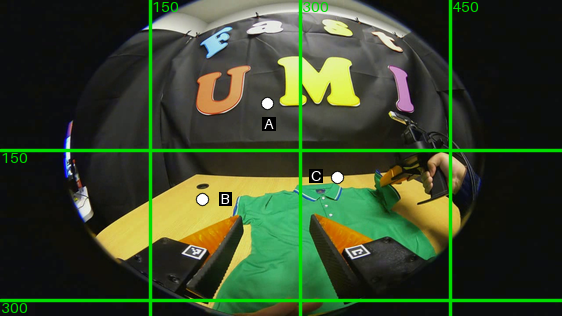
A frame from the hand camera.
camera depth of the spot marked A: 54.9 centimeters
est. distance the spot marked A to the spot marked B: 48.9 centimeters
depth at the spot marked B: 38.2 centimeters
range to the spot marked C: 55.8 centimeters
